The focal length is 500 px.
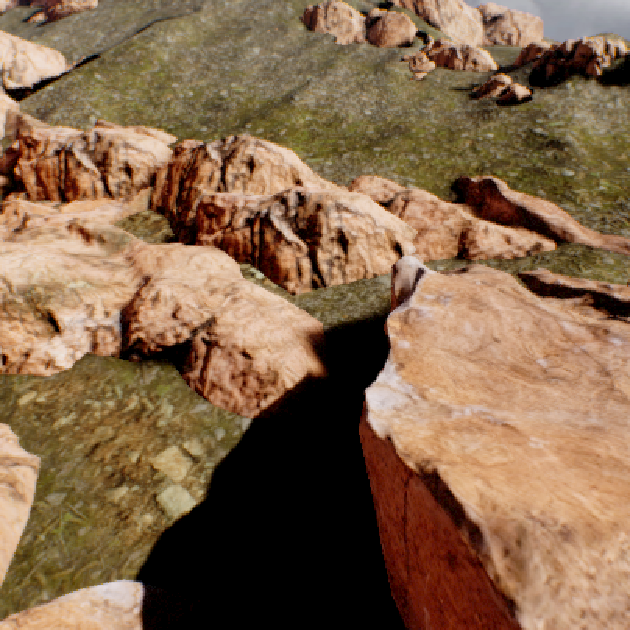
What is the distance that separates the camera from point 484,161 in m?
57.0

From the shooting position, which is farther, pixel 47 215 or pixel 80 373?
pixel 47 215

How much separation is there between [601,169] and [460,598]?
53189 millimetres

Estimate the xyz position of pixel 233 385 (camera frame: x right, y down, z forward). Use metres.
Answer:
(-4.60, 4.09, 29.64)

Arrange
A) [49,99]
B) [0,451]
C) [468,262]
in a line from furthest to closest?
[49,99]
[468,262]
[0,451]

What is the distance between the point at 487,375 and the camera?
2018 cm

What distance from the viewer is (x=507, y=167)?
5470cm

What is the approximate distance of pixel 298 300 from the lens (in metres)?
38.5

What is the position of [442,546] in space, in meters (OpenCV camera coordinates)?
(3.09, 5.53, 11.79)

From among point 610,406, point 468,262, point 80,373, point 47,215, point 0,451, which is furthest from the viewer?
point 47,215

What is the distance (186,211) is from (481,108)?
4578 cm

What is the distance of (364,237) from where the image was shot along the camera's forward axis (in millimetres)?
40082

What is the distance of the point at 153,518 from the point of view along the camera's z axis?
23.7m

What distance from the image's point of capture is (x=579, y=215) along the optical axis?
43.6m

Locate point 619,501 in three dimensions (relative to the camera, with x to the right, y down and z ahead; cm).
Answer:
(787, 478, 1222)

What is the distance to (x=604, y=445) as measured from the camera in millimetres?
14603

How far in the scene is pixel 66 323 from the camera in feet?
115

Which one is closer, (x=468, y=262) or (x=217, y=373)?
(x=217, y=373)

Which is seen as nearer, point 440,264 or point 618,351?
point 618,351

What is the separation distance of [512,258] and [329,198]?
15.7 meters

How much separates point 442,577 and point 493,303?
16007mm

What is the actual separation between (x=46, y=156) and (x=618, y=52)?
76.4 m

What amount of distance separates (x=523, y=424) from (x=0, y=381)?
104 feet
